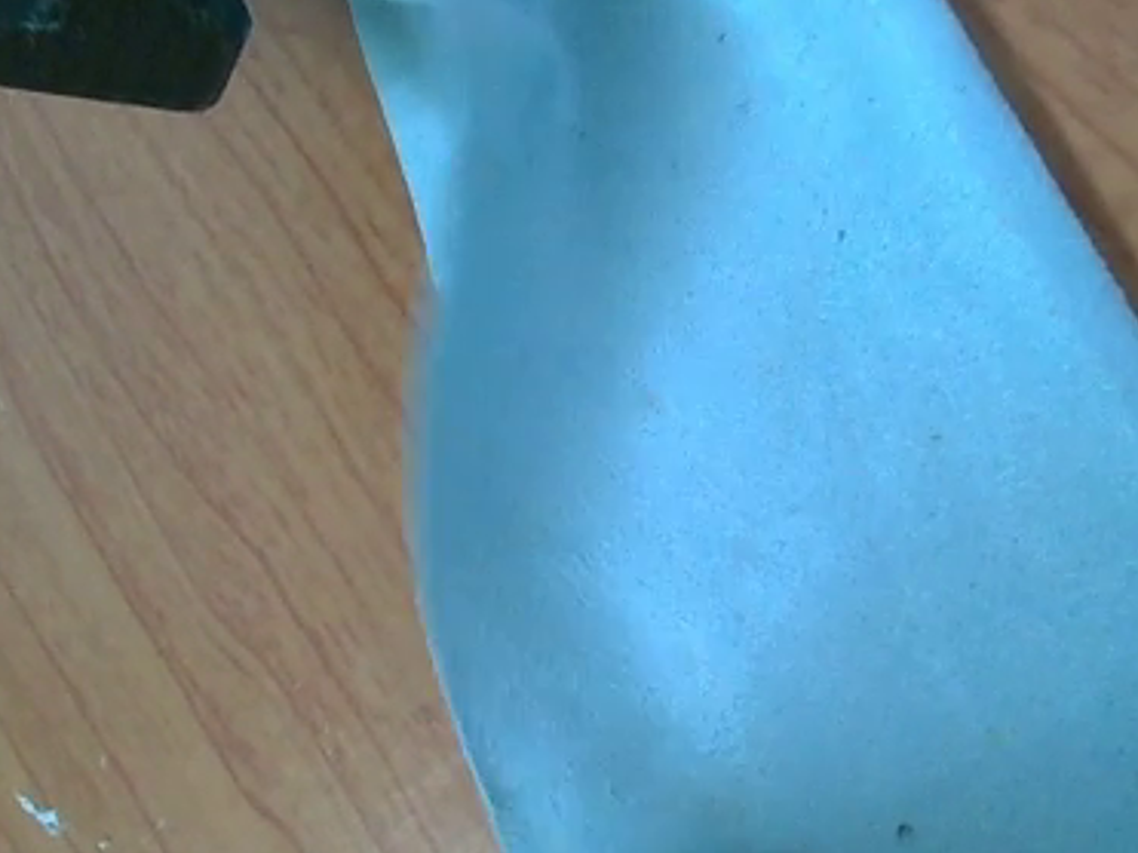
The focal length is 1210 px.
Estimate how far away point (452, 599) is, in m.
0.127
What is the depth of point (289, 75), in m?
0.149
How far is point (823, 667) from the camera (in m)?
0.108
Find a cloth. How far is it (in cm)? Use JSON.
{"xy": [863, 602], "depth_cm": 10.7}
